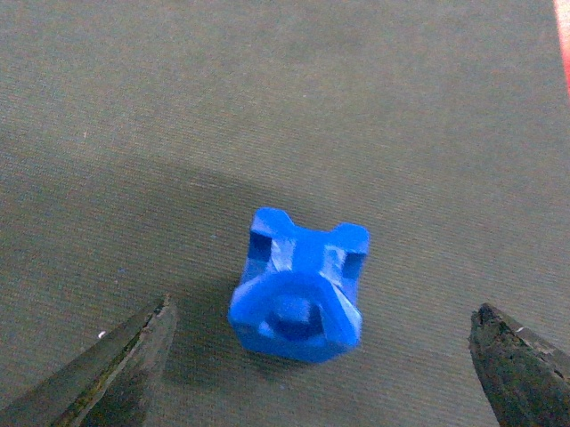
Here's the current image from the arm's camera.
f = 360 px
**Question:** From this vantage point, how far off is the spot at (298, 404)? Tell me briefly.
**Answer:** Estimated at 18.1 cm.

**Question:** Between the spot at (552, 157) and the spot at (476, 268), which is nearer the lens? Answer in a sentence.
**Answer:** I'd say the spot at (476, 268).

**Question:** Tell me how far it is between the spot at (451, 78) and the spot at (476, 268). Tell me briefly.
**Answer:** Straight line: 17.4 cm.

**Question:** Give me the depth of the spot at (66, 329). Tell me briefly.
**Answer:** Depth: 19.1 cm.

